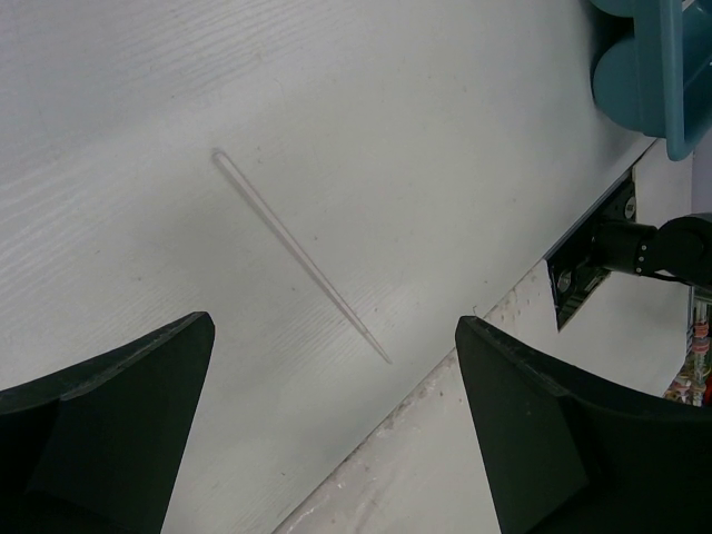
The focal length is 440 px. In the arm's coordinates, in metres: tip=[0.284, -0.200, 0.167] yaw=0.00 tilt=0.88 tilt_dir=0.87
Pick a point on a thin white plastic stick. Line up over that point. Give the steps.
Thin white plastic stick: at (220, 158)
Where the gripper would land: (195, 252)
Offset right in the image ≈ 0.019 m
Offset up in the image ≈ 0.055 m
Image right, in the arm's axes = (cos(yaw), sin(yaw)) = (cos(0.00), sin(0.00)) = (1.000, 0.000)
Image up, in the arm's axes = (-sin(yaw), cos(yaw)) = (0.000, 1.000)
Move = offset right · image right + offset up · image up = 0.019 · (1.000, 0.000) + 0.055 · (0.000, 1.000) = (0.019, 0.055) m
Target = tip + move = (0.284, -0.200) + (0.019, 0.055) = (0.303, -0.145) m
Distance to move = √(0.019² + 0.055²) = 0.058 m
Already lined up (within 0.02 m)? 0.058 ≥ 0.02, so no
